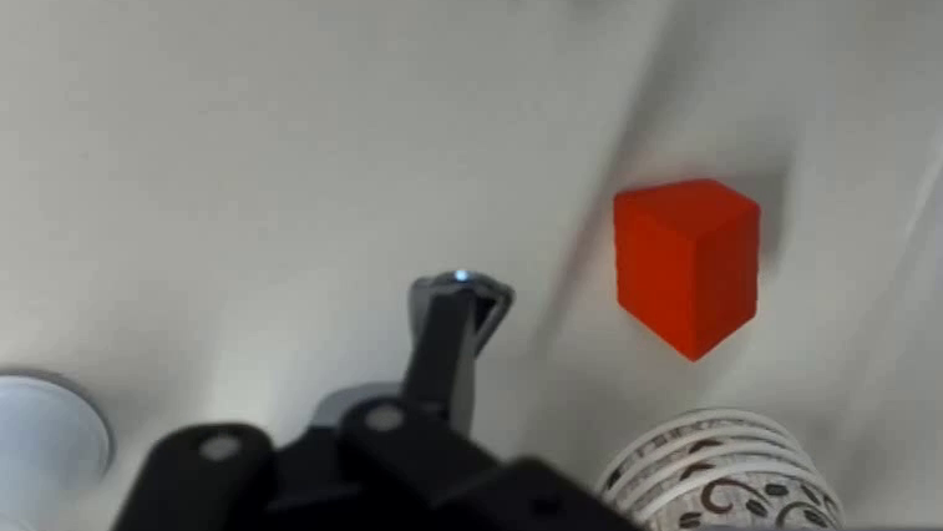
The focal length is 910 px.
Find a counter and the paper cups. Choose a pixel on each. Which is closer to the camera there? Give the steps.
Counter: pixel (178, 82), depth: about 24.1 cm
Paper cups: pixel (723, 475), depth: about 30.1 cm
Compare the depths: 24.1 < 30.1
Answer: counter
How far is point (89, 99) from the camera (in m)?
0.237
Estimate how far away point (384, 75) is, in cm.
25.2
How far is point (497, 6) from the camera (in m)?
0.251
